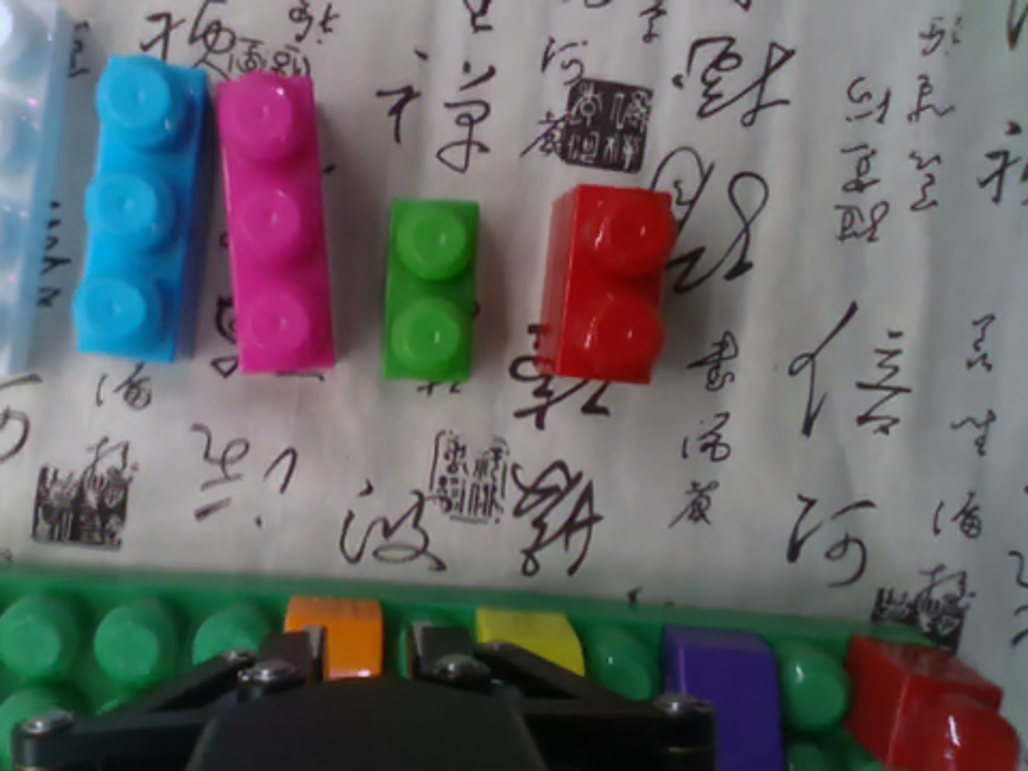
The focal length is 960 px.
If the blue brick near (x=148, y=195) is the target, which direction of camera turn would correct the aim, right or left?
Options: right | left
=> left
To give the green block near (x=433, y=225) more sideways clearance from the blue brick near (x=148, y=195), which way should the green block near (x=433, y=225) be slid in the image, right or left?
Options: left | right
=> right
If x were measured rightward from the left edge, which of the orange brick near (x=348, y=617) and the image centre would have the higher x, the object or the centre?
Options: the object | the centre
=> the centre
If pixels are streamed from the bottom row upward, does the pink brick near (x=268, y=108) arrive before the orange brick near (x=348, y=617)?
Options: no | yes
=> no
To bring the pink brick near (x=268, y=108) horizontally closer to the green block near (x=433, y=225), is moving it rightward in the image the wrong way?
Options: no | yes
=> no
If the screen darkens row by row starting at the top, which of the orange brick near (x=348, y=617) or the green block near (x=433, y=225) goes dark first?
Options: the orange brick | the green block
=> the green block
